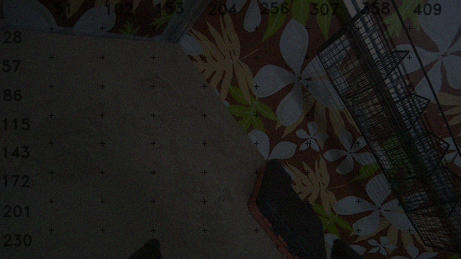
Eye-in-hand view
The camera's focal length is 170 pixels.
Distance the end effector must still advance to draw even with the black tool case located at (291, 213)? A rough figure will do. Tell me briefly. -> Looks like 252 millimeters.
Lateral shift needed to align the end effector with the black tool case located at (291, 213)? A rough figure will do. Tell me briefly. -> My estimate is 114 millimeters to the right.
